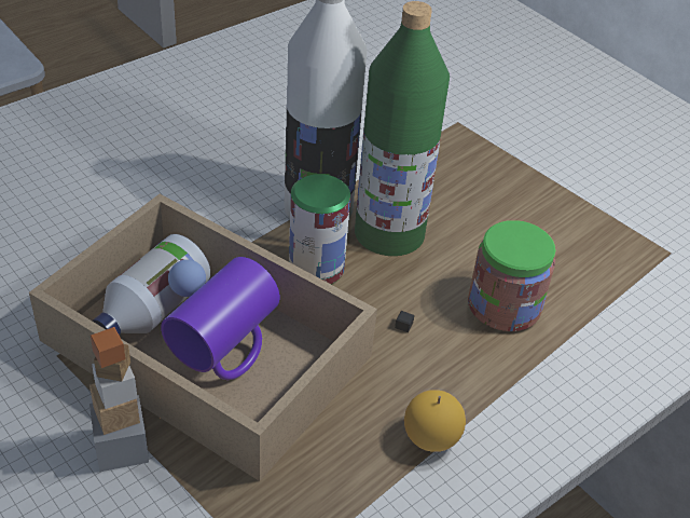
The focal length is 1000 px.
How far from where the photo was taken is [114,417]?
0.94m

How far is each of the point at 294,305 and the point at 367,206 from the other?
156 millimetres

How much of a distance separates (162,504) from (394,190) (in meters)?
0.43

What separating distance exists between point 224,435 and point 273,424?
55 millimetres

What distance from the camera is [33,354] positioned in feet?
3.52

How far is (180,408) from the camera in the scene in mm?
984

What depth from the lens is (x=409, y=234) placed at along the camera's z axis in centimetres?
119.5

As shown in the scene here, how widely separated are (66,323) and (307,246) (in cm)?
27.4

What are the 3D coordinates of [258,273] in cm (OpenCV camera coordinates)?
(-9.0, 1.5, 104.3)

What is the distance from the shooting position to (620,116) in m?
1.46

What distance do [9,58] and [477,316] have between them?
1576 millimetres

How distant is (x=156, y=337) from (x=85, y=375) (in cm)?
8.6

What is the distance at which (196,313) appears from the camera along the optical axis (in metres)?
0.99

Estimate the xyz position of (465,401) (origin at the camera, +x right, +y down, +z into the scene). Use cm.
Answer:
(12.7, 15.1, 106.0)

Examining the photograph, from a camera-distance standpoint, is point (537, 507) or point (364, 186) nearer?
point (537, 507)

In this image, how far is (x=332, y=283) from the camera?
116.8 cm

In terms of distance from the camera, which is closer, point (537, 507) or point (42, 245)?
point (537, 507)

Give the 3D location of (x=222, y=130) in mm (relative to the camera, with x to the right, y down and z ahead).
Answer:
(-168, -177, 1375)

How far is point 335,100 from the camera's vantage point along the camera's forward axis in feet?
3.64

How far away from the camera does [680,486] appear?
1853 millimetres
